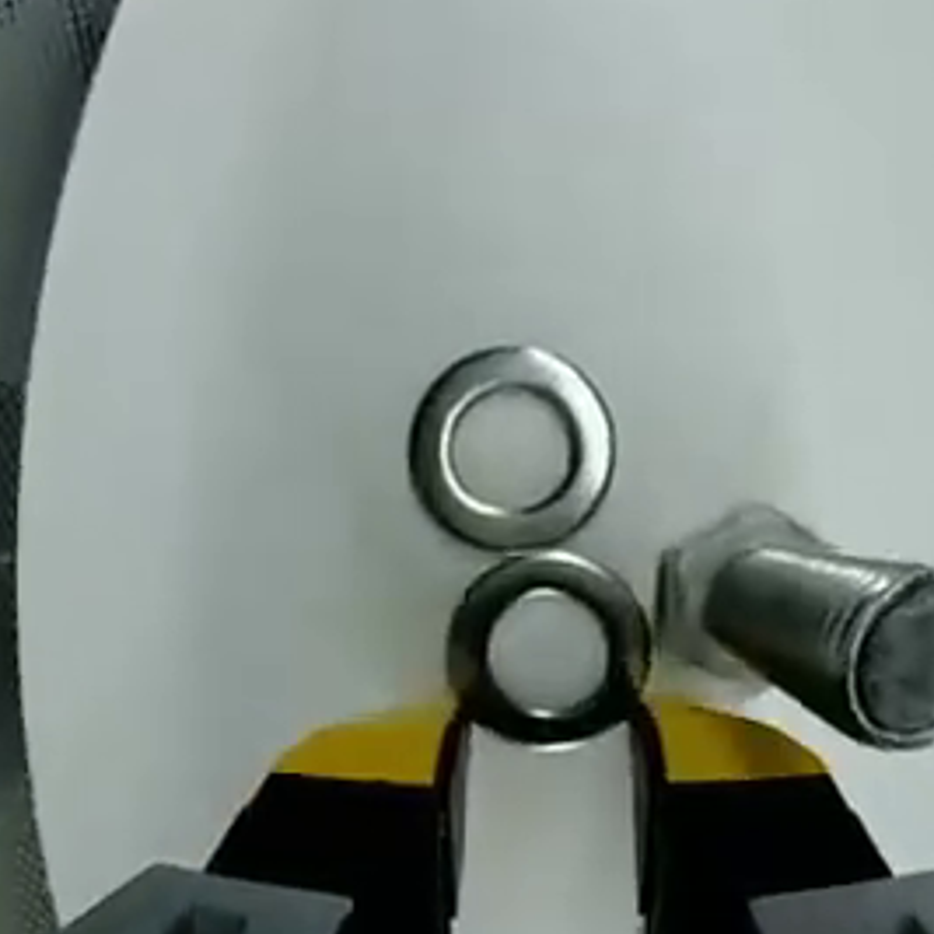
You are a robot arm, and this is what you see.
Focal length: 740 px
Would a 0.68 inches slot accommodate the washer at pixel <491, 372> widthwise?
no

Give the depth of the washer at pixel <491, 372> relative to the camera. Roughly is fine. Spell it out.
five inches

